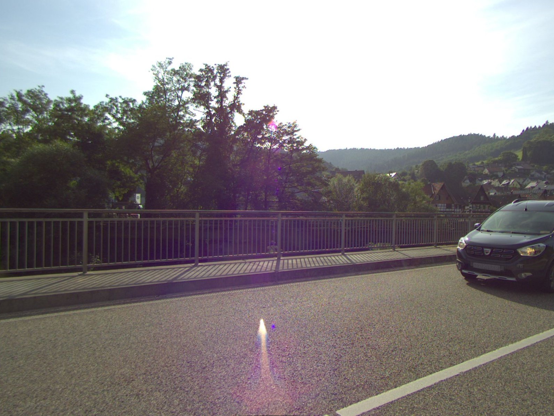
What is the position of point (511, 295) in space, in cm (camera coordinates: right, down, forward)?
(419, 150, 610)

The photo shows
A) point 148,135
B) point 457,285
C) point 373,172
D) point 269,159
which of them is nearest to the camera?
point 457,285

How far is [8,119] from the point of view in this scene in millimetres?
42875

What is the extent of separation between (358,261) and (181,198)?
29.8 meters

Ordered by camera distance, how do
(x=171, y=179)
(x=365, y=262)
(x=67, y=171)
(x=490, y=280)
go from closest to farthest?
(x=490, y=280)
(x=365, y=262)
(x=67, y=171)
(x=171, y=179)

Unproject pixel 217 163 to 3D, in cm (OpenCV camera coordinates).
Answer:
(-710, -513, 4050)

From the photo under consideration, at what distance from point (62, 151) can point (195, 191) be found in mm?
11400

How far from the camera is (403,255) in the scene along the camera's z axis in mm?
9559

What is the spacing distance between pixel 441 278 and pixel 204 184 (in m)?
29.5

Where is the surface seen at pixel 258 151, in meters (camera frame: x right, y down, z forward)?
(-2.22, -6.56, 41.45)

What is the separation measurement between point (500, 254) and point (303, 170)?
34.0 metres

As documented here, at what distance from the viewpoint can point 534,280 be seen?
7.37 meters

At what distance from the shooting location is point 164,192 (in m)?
39.6

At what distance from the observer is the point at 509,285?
682 centimetres

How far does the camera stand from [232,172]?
4217cm

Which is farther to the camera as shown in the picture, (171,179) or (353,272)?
(171,179)

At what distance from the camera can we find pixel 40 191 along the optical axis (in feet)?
83.4

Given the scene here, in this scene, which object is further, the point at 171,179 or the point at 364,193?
the point at 364,193

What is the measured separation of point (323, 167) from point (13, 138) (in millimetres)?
38164

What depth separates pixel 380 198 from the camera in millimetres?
64640

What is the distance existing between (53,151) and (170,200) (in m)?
12.6

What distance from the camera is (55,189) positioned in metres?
24.8

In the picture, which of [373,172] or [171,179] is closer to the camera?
[171,179]
